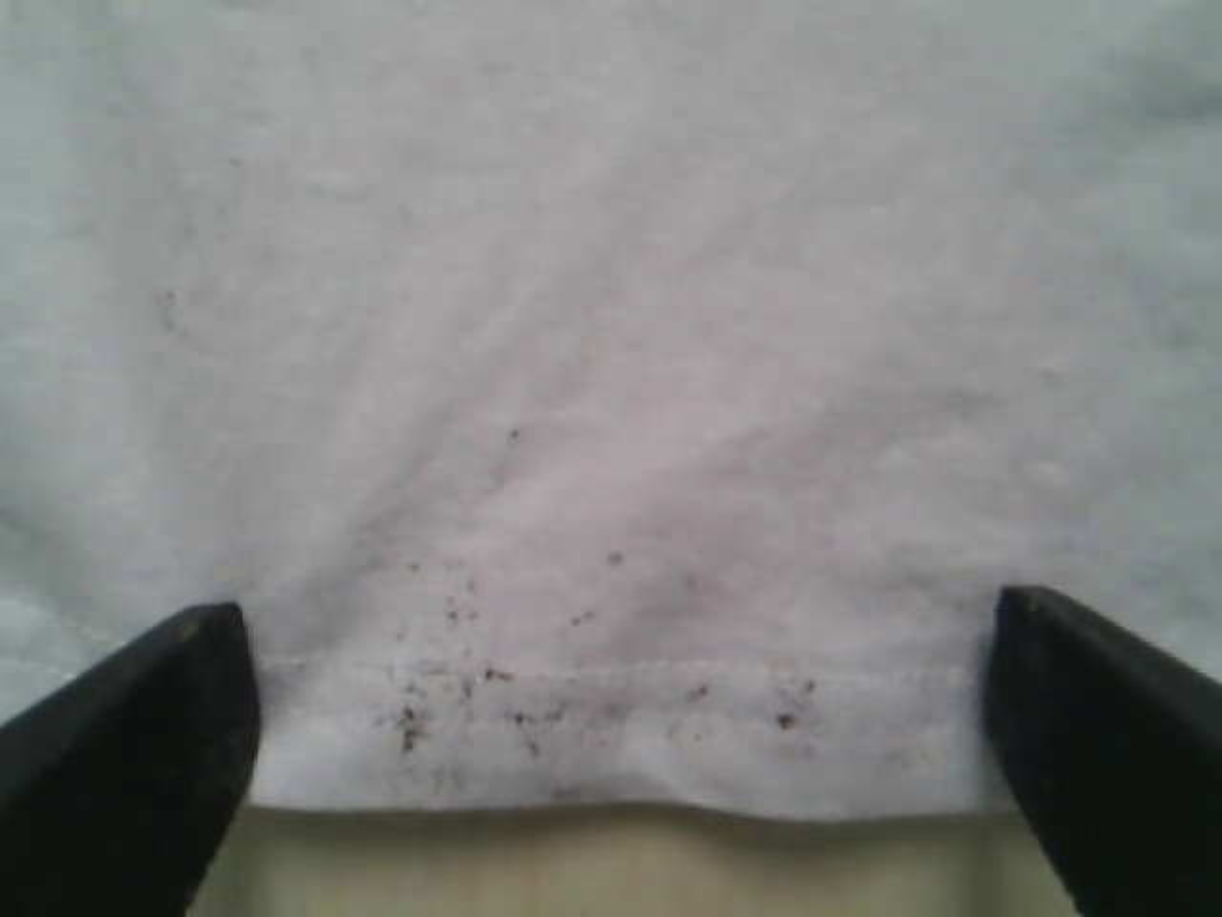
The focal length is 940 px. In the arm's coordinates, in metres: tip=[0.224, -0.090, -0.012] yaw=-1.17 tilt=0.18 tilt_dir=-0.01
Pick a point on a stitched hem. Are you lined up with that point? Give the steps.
Stitched hem: at (629, 736)
Going straight down, the gripper lands at: (620, 664)
Error right in the picture ≈ 0.001 m
Error up in the picture ≈ -0.009 m
Picture right, in the arm's axes = (cos(yaw), sin(yaw)) = (cos(-1.17), sin(-1.17)) = (0.390, -0.921)
Picture up, in the arm's axes = (-sin(yaw), cos(yaw)) = (0.921, 0.390)
Move = error right × picture right + error up × picture up = 0.001 × (0.390, -0.921) + (-0.009) × (0.921, 0.390) = (-0.008, -0.004) m
Goal = tip + move = (0.224, -0.090) + (-0.008, -0.004) = (0.216, -0.094) m
Distance to move = √((-0.008)² + (-0.004)²) = 0.009 m
Lined up (within 0.02 m)? 0.009 < 0.02, so yes
